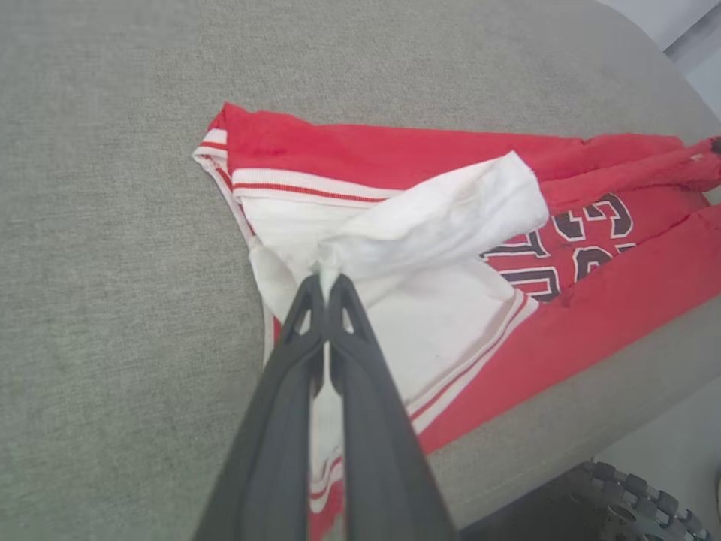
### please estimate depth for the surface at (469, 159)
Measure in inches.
Estimated at 10 inches.

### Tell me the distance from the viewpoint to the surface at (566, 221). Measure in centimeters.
27 centimeters.

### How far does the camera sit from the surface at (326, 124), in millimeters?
Depth: 230 millimeters.

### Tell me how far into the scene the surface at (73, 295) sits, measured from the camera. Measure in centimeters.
It's about 15 centimeters away.

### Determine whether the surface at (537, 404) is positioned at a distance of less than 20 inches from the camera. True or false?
true

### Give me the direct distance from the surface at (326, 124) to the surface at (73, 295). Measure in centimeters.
About 17 centimeters.

